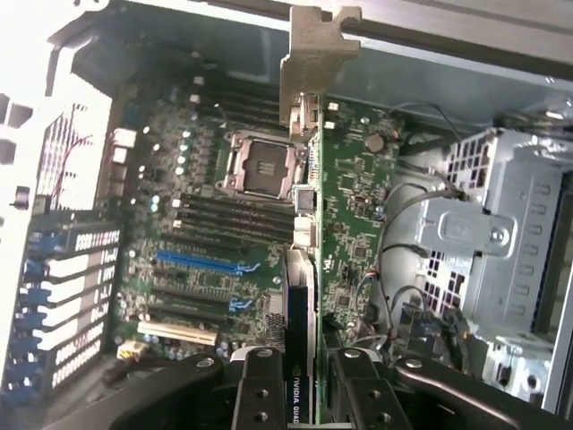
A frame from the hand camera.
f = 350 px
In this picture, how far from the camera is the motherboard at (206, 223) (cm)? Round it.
39cm
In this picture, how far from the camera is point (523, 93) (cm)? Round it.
28cm
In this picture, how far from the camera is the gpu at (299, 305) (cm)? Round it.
13cm
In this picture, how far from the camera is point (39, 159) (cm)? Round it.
24cm
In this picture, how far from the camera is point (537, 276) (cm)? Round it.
32cm
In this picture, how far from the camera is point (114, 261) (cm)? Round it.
38cm
